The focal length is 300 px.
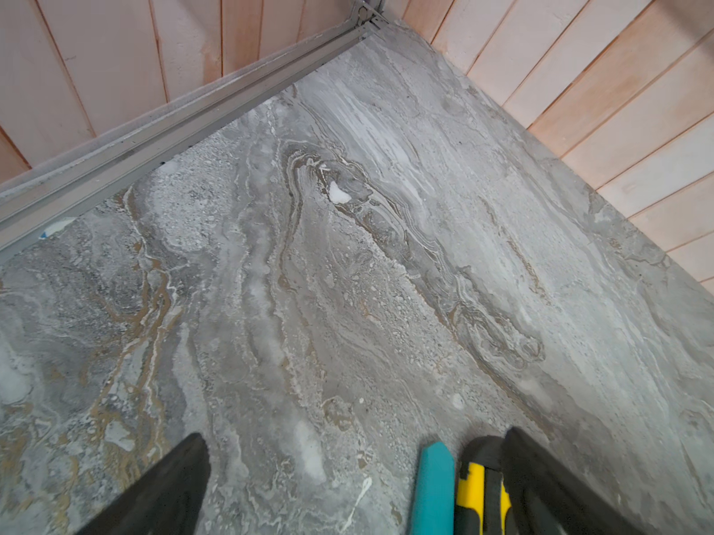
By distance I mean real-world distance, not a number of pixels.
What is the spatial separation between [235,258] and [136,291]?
0.059 meters

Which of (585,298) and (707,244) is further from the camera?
(707,244)

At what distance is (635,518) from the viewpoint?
0.239m

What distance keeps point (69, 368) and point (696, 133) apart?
2.116ft

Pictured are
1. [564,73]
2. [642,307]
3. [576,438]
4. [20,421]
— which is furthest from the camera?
[564,73]

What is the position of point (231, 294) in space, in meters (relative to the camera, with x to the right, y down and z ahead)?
(-0.082, 0.017, 0.196)

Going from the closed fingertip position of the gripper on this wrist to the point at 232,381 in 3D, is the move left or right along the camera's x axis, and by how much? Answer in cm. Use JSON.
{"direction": "left", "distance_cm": 7.2}

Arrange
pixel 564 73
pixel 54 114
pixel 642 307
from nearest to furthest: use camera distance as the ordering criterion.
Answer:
pixel 54 114 < pixel 642 307 < pixel 564 73

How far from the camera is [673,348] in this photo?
350 mm

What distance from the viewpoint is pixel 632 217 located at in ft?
1.521

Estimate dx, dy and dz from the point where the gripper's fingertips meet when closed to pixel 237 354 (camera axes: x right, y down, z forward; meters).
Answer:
(-0.072, -0.003, 0.090)

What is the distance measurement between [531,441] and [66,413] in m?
0.203

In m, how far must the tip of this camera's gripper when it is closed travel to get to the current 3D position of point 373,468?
0.113

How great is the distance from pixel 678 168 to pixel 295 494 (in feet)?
1.883

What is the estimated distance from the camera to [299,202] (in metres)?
0.244

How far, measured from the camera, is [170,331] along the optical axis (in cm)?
17.5

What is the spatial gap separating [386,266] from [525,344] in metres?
0.144

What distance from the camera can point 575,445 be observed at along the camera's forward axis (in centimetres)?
24.6

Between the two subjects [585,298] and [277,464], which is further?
[585,298]

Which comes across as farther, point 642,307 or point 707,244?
point 707,244

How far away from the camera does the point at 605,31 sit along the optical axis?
0.367 meters

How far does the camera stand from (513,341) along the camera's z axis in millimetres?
267

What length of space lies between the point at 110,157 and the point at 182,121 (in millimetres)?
71

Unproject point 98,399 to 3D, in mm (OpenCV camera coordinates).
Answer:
(-133, 63, 151)

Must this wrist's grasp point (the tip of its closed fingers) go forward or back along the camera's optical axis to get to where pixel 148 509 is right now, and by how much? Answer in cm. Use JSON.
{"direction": "back", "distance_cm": 2.7}

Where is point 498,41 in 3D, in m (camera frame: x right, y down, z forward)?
(0.194, -0.289, 0.420)

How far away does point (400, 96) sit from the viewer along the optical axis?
35.3 cm
